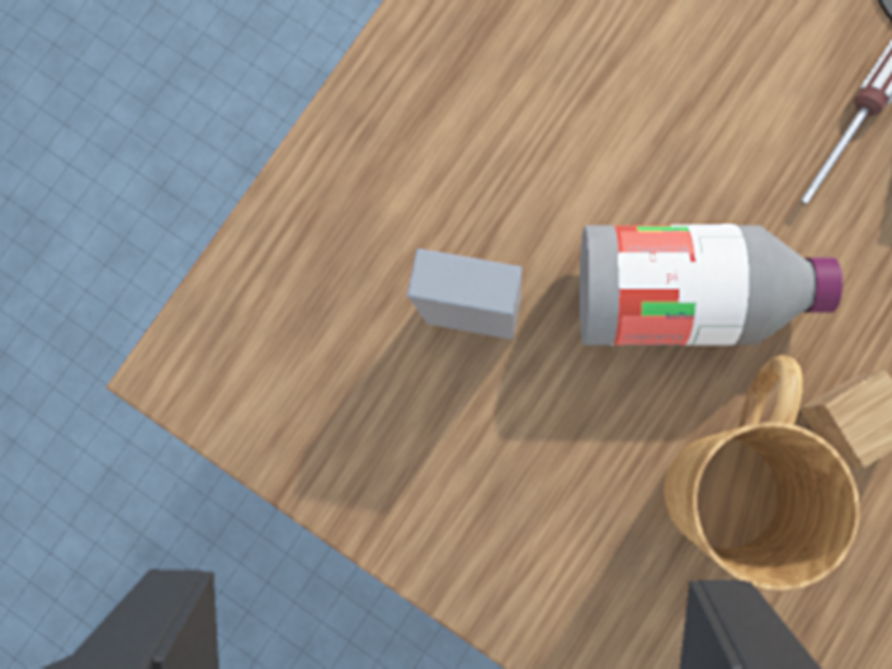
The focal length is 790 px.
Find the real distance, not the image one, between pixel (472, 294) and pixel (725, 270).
0.128m
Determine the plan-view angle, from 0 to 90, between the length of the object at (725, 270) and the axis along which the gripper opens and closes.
1°
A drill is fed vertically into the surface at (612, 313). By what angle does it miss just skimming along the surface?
52°
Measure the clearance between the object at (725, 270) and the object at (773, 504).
0.012m
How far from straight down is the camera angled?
9°
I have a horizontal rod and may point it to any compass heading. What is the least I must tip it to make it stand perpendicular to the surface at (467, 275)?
90°
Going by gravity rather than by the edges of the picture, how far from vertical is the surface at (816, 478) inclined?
3°
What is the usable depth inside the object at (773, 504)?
0.091m
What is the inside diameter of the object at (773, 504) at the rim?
0.069m
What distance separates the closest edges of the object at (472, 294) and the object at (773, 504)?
0.108m
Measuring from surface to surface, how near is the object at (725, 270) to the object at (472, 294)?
0.034m
